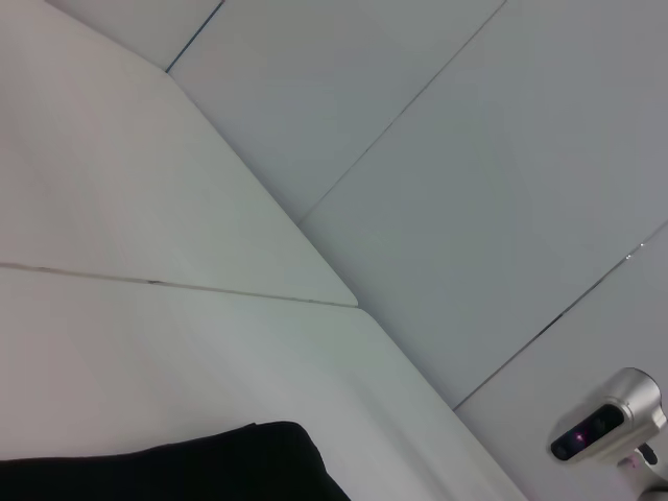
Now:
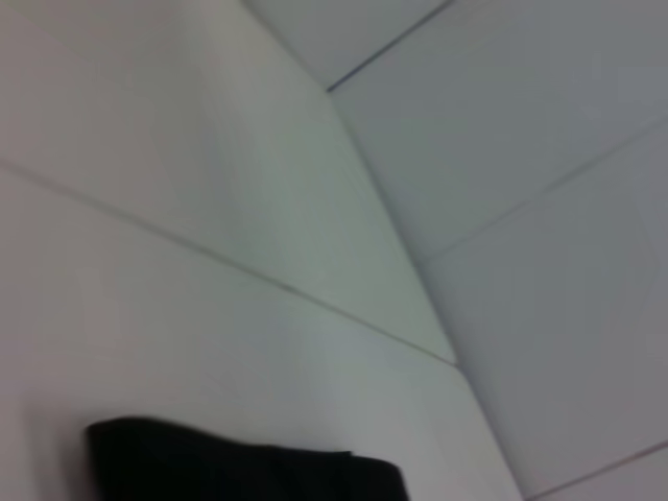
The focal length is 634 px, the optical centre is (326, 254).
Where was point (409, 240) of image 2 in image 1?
[285, 199]
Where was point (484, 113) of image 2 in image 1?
[322, 55]
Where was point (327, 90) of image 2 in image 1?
[165, 70]
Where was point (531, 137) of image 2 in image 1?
[371, 68]
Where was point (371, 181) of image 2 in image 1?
[231, 150]
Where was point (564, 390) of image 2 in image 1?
[460, 300]
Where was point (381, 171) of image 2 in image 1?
[239, 138]
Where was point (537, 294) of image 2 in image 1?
[414, 218]
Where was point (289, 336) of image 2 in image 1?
[158, 326]
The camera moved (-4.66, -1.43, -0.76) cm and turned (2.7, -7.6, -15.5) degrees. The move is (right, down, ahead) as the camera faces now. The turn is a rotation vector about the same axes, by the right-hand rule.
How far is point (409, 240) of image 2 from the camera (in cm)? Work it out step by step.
Match in image 1: (285, 199)
Lens distortion: small
Without the rotation = (285, 199) rotated by (-2.7, 7.6, 15.5) degrees = (380, 231)
Disparity in x = 380 − 409 = -29 px
Pixels from centre = 380 − 326 = 54 px
Depth = (focal length × move right − pixels from centre × move ahead) / disparity = (634 × (-4.66) − 54 × (-0.76)) / (-29) = (-2954.44 − (-41.04)) / (-29) = -2913.4 / (-29) = 100.5 cm
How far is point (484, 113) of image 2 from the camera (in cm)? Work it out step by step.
Match in image 1: (322, 55)
Lens distortion: small
Without the rotation = (322, 55) rotated by (-2.7, 7.6, 15.5) degrees = (455, 102)
Disparity in x = 455 − 484 = -29 px
Pixels from centre = 455 − 326 = 129 px
Depth = (focal length × move right − pixels from centre × move ahead) / disparity = (634 × (-4.66) − 129 × (-0.76)) / (-29) = (-2954.44 − (-98.04)) / (-29) = -2856.4 / (-29) = 98.5 cm
